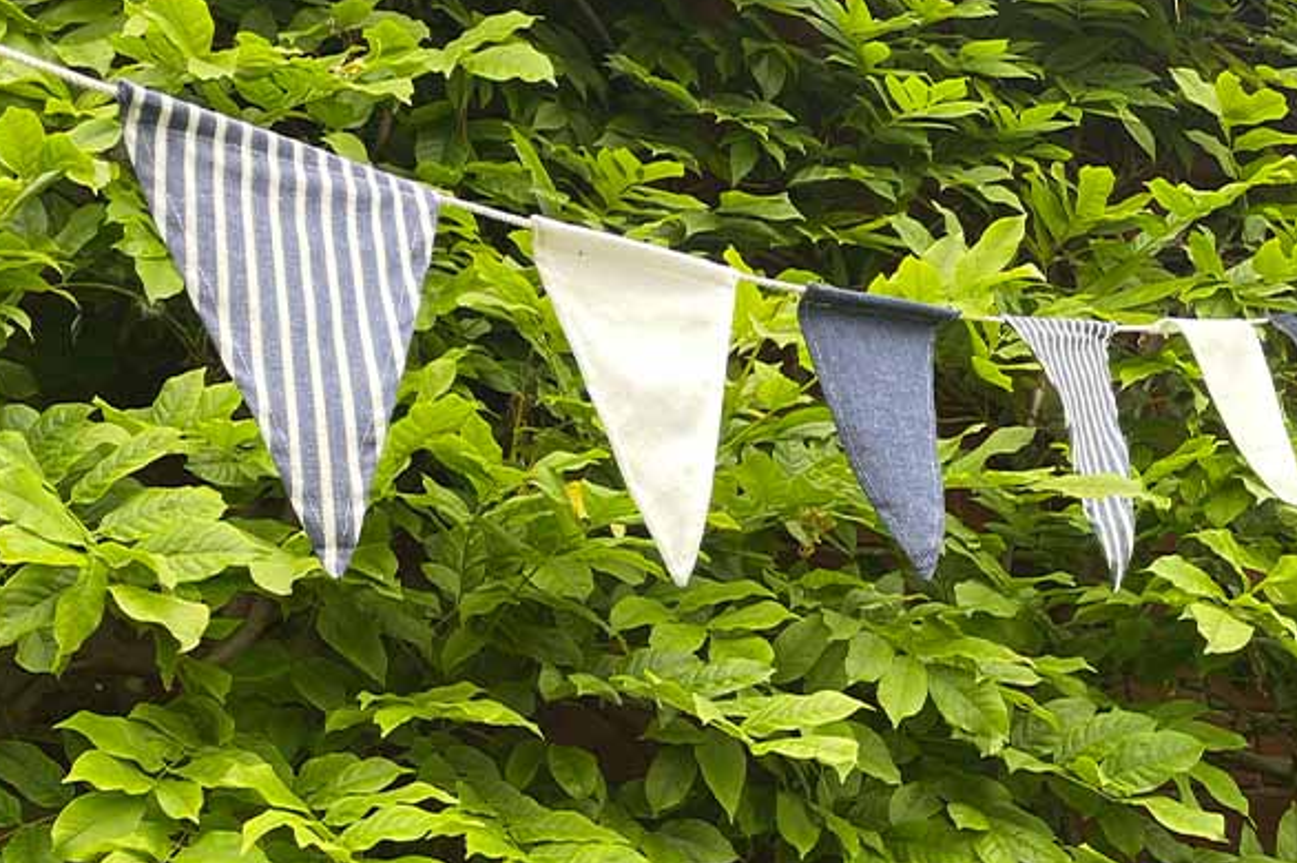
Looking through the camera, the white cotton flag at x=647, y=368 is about one hundred thirty-two centimetres away.
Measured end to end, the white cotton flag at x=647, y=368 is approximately twenty centimetres.
